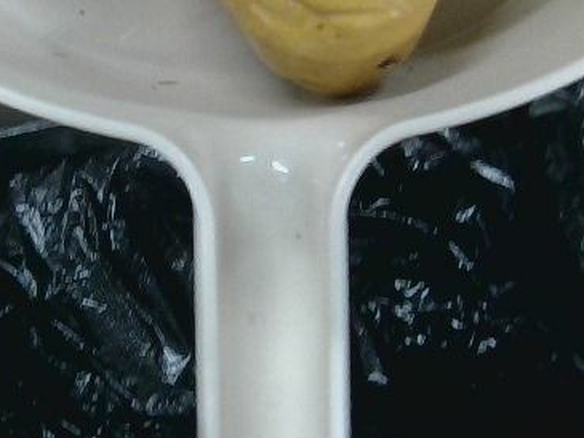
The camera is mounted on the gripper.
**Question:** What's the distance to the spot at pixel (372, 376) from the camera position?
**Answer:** around 0.309 metres

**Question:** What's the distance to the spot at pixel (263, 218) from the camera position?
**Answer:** around 0.152 metres

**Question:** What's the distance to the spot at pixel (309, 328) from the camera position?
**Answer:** around 0.152 metres

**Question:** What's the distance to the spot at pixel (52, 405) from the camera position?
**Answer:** around 0.292 metres

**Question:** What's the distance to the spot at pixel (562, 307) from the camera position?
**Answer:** around 0.307 metres

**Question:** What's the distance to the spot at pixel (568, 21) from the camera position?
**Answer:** around 0.179 metres

